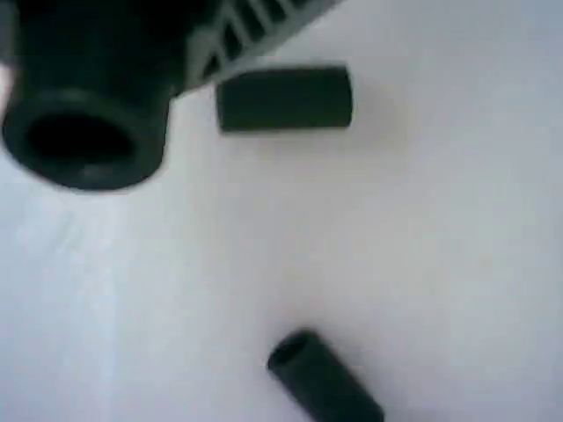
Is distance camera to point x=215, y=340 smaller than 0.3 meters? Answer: yes
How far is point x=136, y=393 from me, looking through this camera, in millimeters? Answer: 226 millimeters
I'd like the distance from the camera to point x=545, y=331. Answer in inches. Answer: 9 inches
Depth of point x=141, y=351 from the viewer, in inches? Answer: 9 inches
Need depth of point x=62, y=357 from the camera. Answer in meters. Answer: 0.23 meters
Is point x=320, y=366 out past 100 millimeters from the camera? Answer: yes
